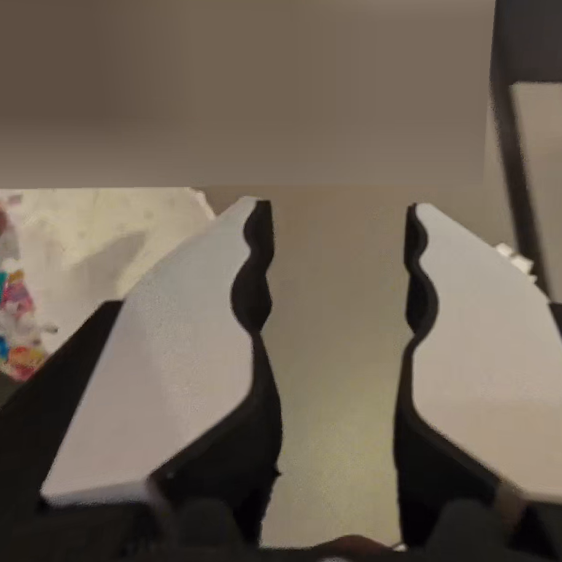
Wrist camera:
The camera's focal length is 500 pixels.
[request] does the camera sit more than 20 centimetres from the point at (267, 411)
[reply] no
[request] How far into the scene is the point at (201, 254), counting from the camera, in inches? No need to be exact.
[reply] 4 inches
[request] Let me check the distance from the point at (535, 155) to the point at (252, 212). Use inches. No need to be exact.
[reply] 14 inches
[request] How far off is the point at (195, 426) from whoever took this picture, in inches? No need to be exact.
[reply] 3 inches
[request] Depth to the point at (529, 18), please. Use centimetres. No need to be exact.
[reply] 41 centimetres
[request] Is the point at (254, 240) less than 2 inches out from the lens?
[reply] no
